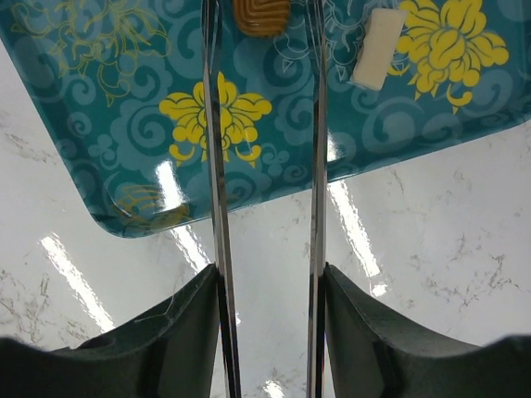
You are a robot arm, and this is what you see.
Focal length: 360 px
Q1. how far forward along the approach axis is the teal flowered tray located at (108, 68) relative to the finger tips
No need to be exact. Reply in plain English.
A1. Approx. 11 cm.

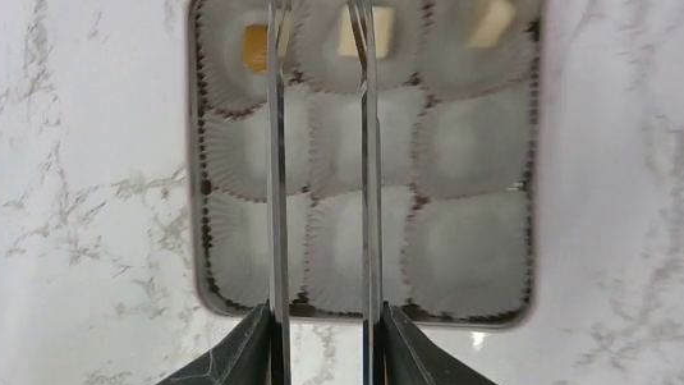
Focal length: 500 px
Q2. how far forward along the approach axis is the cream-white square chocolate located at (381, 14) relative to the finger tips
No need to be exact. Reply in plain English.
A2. Approx. 19 cm.

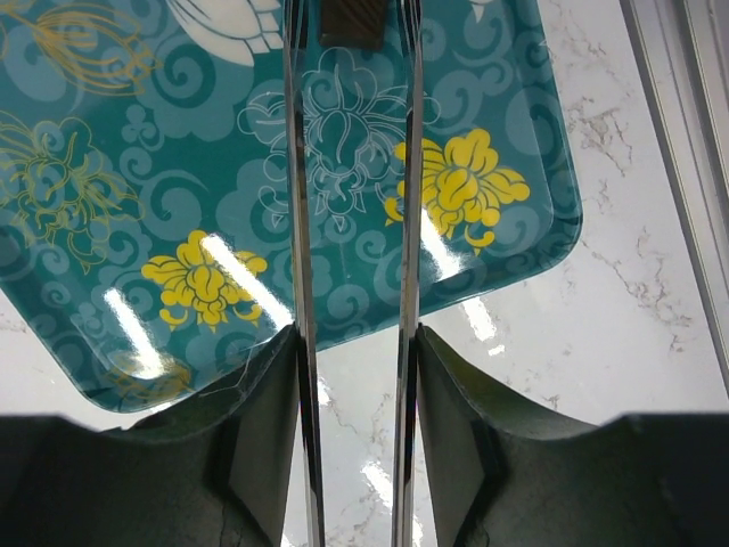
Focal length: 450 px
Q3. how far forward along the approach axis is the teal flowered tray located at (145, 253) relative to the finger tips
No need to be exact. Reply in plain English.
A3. Approx. 7 cm.

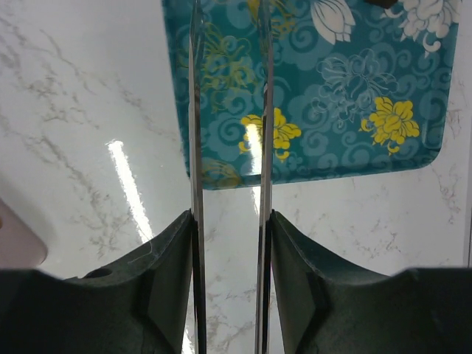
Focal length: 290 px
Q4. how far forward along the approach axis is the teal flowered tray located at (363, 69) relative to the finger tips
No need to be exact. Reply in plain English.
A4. Approx. 18 cm.

